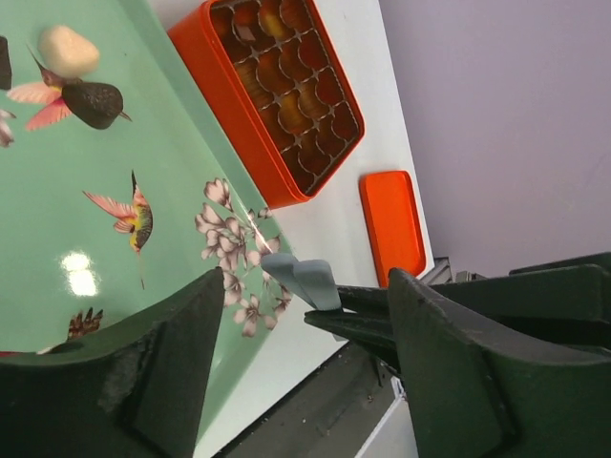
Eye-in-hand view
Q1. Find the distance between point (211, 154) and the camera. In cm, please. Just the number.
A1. 33.1

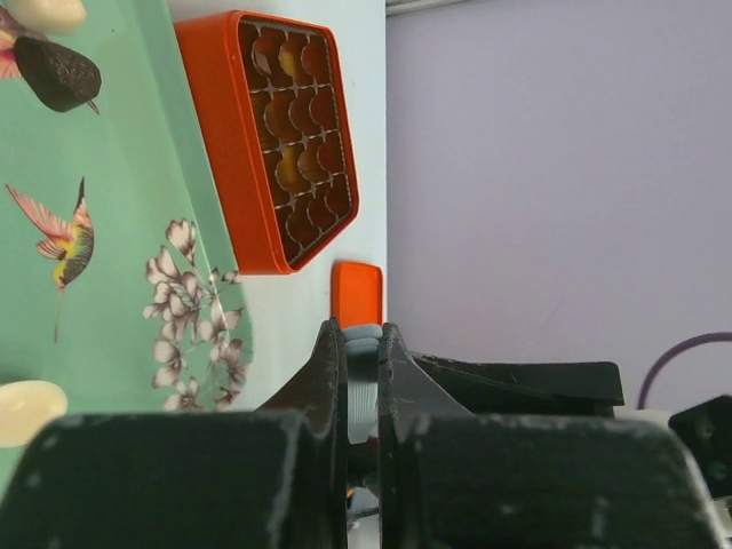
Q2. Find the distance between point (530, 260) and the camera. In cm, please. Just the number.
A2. 79.3

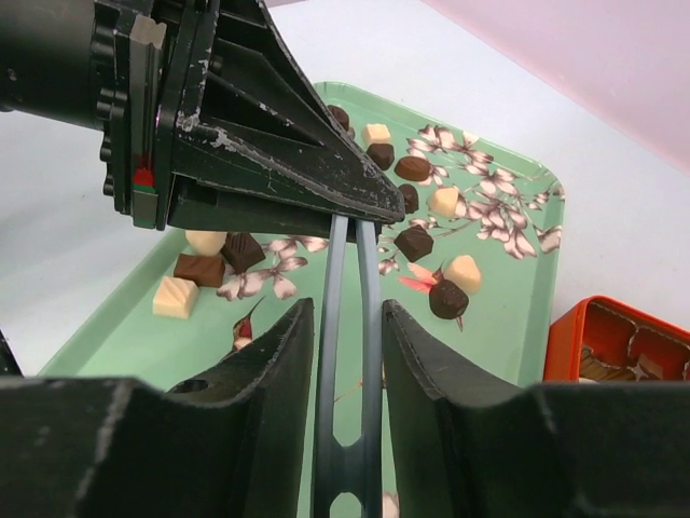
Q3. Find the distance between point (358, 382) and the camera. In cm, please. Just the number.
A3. 30.2

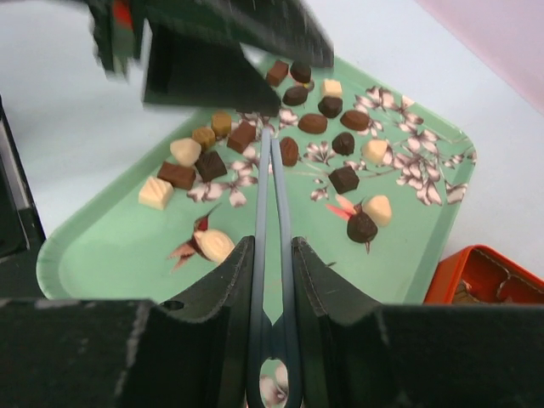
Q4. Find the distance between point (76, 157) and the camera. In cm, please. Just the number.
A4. 34.1

